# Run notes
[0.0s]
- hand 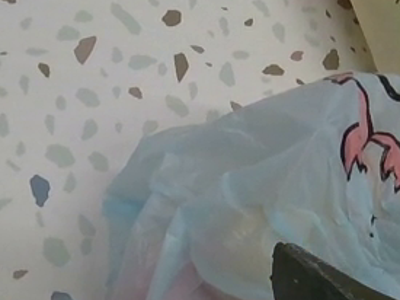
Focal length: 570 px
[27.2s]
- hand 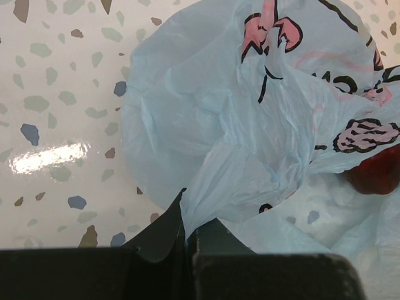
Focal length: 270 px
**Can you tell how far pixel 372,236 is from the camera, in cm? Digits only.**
27.9

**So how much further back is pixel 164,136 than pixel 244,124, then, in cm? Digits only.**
3.3

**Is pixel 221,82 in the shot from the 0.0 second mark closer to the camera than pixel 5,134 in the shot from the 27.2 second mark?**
no

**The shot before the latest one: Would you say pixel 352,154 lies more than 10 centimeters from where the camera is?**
yes

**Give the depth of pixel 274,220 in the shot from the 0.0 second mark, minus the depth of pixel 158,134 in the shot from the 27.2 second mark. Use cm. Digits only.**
7.7

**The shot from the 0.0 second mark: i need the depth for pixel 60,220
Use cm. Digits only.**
35.3

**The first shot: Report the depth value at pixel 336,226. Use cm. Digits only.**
25.1

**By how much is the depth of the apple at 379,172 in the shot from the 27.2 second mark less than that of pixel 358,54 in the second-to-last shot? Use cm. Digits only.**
24.8

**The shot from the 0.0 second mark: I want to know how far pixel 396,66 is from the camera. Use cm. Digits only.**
43.4

